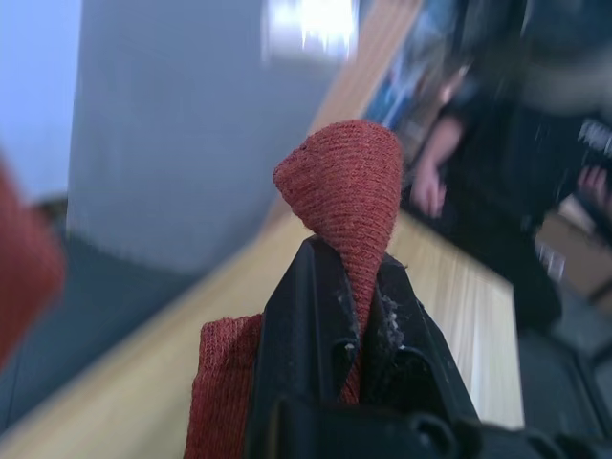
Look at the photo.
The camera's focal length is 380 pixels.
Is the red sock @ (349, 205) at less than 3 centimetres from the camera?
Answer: no
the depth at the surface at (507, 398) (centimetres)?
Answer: It's roughly 28.7 centimetres from the lens.
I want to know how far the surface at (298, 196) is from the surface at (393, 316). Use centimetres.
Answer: Around 3.6 centimetres, point to point.
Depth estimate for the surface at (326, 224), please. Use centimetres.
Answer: 7.7 centimetres from the camera.
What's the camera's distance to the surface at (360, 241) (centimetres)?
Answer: I'd say 7.4 centimetres.
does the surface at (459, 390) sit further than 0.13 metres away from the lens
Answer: no
